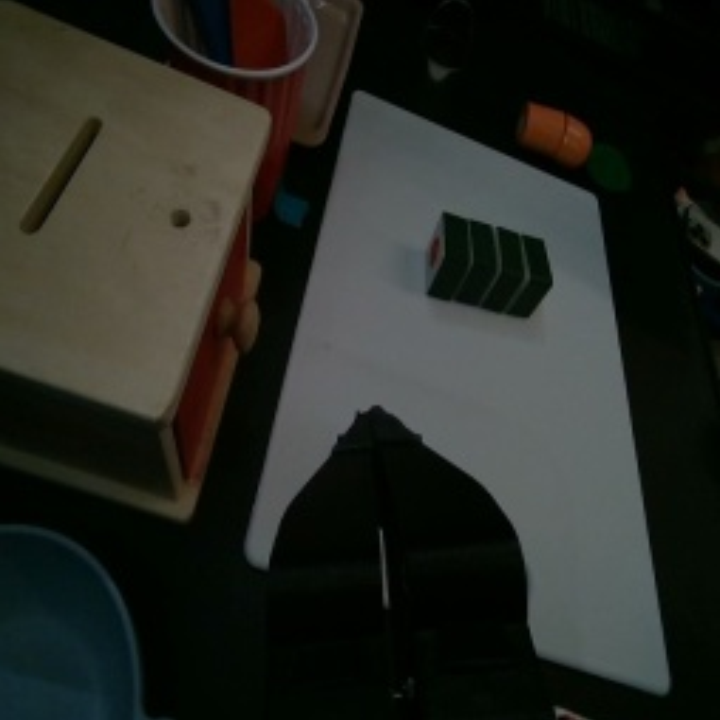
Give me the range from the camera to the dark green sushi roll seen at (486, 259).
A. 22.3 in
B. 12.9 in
B
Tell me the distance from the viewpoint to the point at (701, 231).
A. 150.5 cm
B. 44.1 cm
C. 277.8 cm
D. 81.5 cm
D
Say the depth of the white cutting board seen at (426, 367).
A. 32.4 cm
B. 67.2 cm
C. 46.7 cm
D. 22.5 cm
A
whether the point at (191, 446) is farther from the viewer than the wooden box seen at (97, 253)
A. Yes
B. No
A
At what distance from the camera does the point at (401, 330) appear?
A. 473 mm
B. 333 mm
B
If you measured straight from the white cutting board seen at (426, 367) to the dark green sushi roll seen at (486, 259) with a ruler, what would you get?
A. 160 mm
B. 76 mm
B
